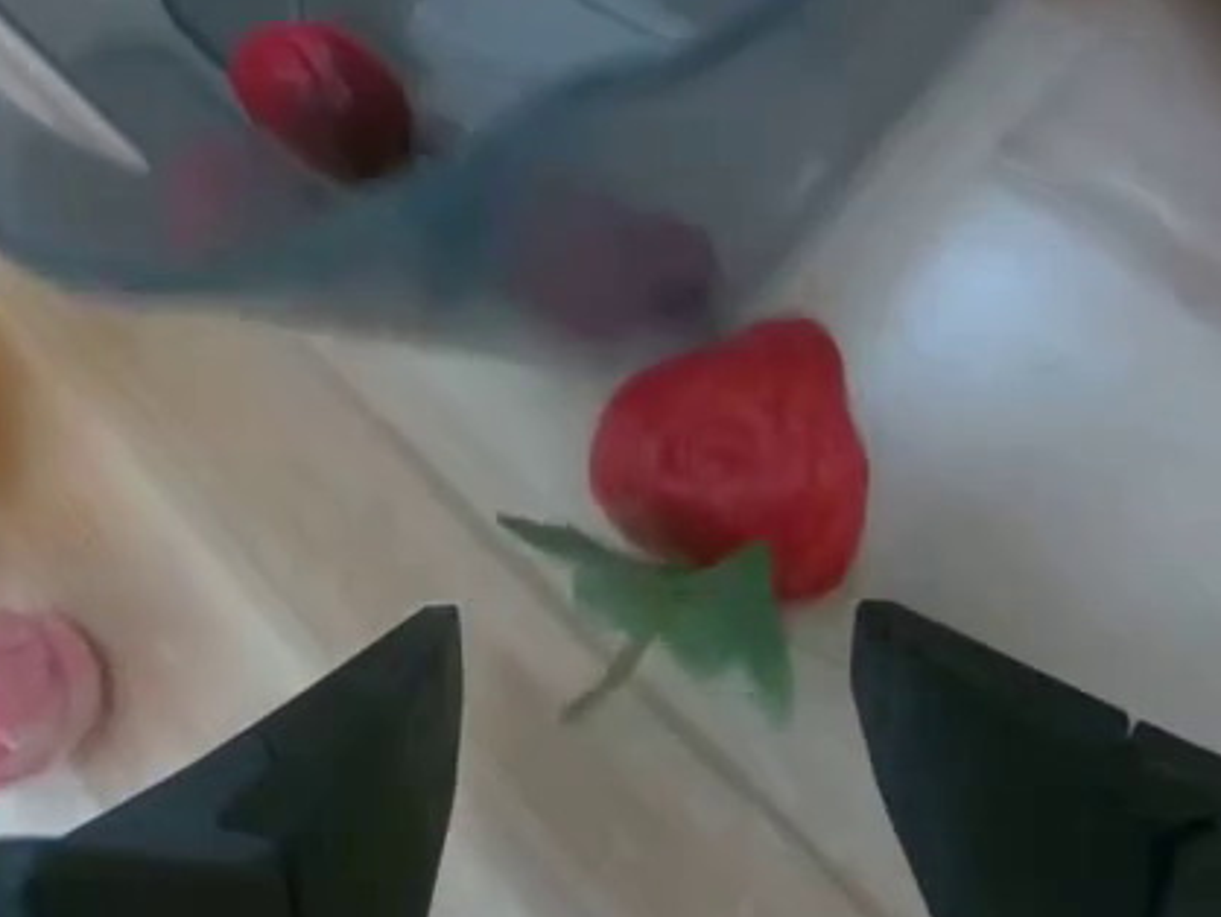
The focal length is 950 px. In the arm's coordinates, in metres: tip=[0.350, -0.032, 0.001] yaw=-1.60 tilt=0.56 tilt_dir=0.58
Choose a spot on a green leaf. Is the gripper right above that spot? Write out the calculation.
Green leaf: pixel (725, 617)
Where the gripper would land: (685, 631)
Gap right in the image ≈ 0.005 m
Gap up in the image ≈ 0.001 m
Image right, in the arm's axes = (cos(yaw), sin(yaw)) = (cos(-1.60), sin(-1.60)) = (-0.029, -1.000)
Image up, in the arm's axes = (-sin(yaw), cos(yaw)) = (1.000, -0.029)
Move = gap right × image right + gap up × image up = 0.005 × (-0.029, -1.000) + 0.001 × (1.000, -0.029) = (0.001, -0.005) m
Target = tip + move = (0.350, -0.032) + (0.001, -0.005) = (0.351, -0.037) m
Distance to move = √(0.001² + (-0.005)²) = 0.005 m
Lined up (within 0.02 m)? 0.005 < 0.02, so yes
